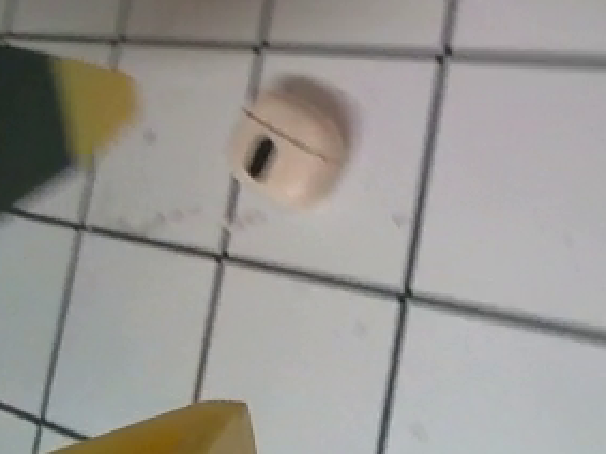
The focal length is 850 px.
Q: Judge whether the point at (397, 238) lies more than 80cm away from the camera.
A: No.
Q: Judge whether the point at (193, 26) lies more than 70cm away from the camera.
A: No.
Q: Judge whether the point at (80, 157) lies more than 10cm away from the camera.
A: Yes.
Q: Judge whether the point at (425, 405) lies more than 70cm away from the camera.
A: No.
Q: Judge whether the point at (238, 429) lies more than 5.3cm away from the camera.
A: Yes.
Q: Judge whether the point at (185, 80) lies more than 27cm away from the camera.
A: Yes.
